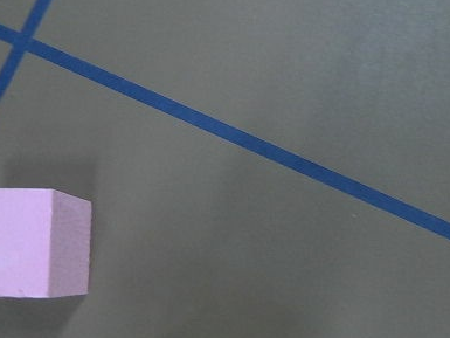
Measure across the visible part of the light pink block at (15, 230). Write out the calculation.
Real span ≈ 6.1 cm
Edges: (13, 298), (17, 189)
Span in pixels = √((17 - 13)² + (298 - 189)²) = 109 px
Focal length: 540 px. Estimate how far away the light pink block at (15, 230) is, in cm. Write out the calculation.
Depth = focal length × real span / span in pixels = 540 × 6.1 / 109 = 30.2 cm
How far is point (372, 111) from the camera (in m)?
0.365
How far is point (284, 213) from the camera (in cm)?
35.9
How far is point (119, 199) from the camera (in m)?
0.364
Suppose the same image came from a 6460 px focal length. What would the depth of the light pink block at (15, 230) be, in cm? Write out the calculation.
Depth = focal length × real span / span in pixels = 6460 × 6.1 / 109 = 361.5 cm
